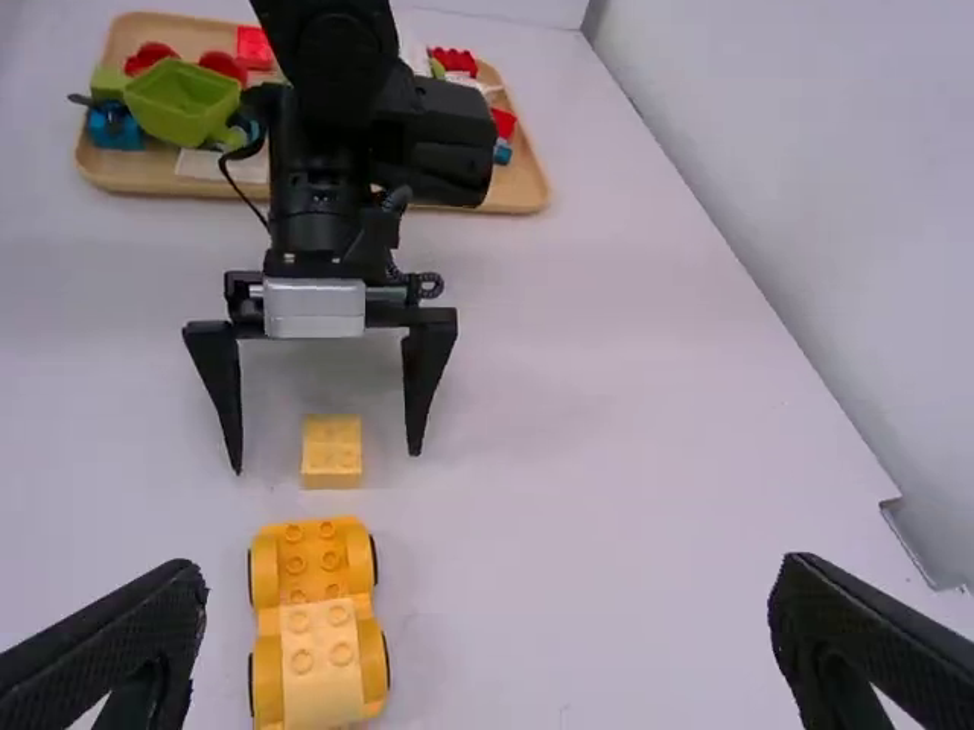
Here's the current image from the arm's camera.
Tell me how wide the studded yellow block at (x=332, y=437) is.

It measures about 1.2 inches.

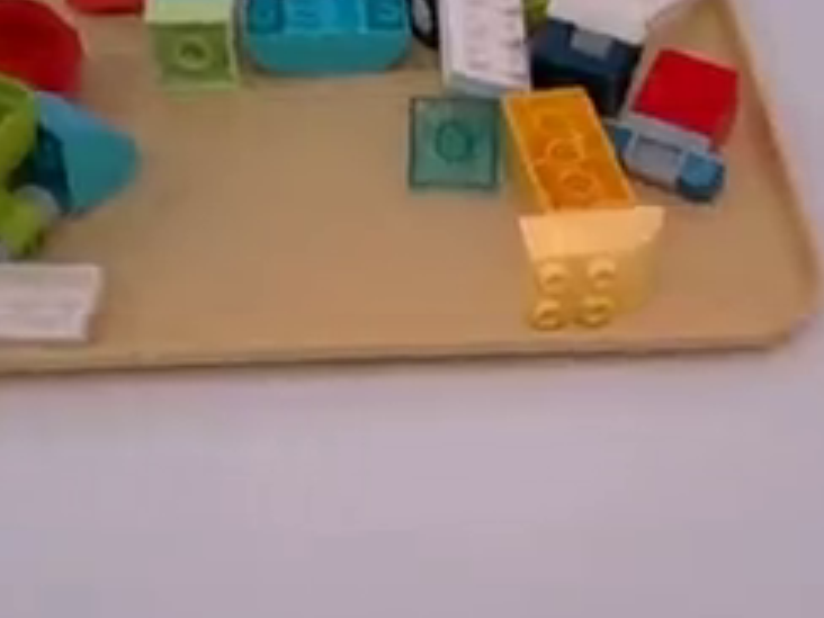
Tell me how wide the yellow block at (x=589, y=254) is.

It measures about 1.6 inches.

